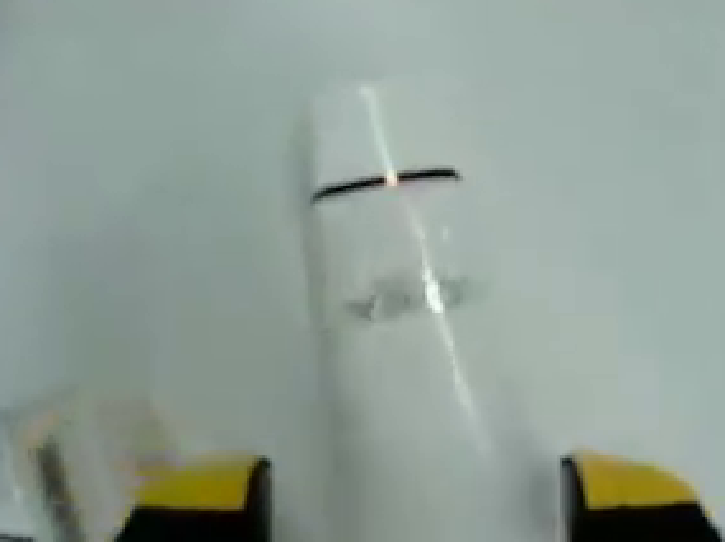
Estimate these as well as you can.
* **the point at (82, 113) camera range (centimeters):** 24.4
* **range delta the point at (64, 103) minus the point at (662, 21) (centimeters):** 4.8
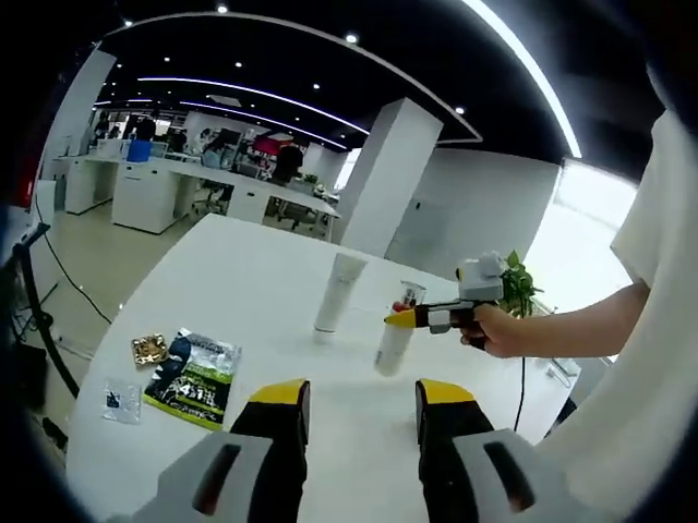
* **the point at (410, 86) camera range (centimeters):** 216.6
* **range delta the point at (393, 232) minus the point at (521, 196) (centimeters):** 89.4
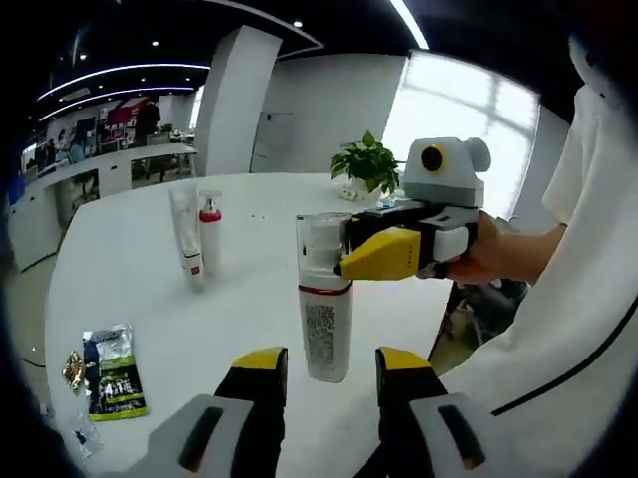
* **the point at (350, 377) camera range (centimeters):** 26.8
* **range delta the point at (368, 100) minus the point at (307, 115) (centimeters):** -48.4
